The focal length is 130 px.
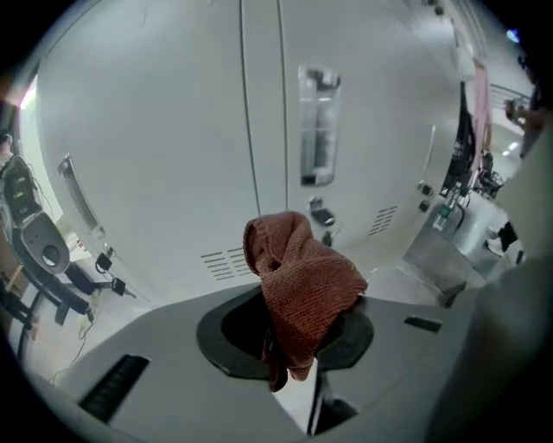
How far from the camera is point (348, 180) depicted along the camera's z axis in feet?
1.494

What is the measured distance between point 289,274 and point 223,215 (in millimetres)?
409

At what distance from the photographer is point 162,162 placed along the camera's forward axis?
29.3cm

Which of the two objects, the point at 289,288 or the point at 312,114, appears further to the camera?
the point at 312,114

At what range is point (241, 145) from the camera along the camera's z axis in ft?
1.078

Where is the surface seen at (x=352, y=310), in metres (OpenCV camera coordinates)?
(0.047, 0.055, 0.065)

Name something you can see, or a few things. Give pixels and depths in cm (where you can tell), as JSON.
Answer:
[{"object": "rust-red cloth", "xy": [304, 285], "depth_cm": 6.6}, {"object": "metal handle", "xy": [317, 131]}, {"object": "grey locker doors", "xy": [165, 131]}]

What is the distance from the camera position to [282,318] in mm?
69

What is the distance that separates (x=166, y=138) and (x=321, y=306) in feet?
1.592

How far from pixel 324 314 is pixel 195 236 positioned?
50.4cm

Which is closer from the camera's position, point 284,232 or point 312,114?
point 284,232

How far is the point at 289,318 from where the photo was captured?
6.8 centimetres

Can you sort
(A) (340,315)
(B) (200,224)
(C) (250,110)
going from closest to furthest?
(A) (340,315) → (C) (250,110) → (B) (200,224)

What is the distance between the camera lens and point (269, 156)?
358mm

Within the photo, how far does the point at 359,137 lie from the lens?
373mm

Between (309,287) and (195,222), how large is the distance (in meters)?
0.466

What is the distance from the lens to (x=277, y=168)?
0.383m

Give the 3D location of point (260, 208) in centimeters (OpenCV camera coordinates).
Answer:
(-5.8, -4.2, 44.1)
